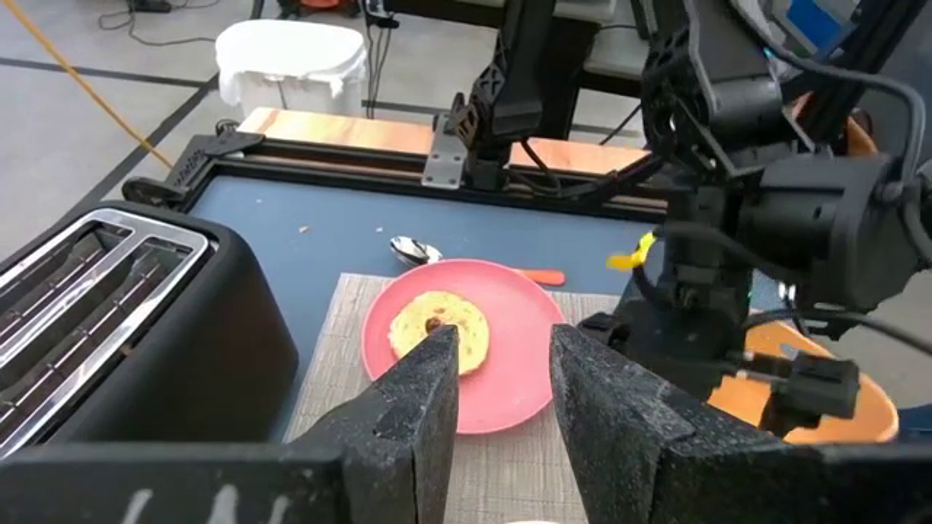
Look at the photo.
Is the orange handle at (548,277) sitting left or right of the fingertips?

From what I can see, right.

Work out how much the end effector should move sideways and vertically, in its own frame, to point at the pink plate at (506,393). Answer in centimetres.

To center the pink plate at (506,393) on the tool axis, the gripper moves 2.2 centimetres right and 20.6 centimetres down.

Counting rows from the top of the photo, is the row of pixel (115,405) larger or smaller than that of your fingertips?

The row number is larger for pixel (115,405).

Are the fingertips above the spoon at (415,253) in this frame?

No.

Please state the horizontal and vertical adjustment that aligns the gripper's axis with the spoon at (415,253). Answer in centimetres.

To center the spoon at (415,253) on the tool axis, the gripper moves 7.3 centimetres left and 11.6 centimetres down.

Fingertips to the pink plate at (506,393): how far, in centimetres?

34.5 centimetres in a straight line.

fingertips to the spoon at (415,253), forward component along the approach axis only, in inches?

The spoon at (415,253) is 16.4 inches ahead.

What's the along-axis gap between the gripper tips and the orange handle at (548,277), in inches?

16.4 inches in the pointing direction.

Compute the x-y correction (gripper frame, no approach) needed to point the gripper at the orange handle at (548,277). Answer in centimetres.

The gripper should go 8.0 centimetres right and 14.5 centimetres down.

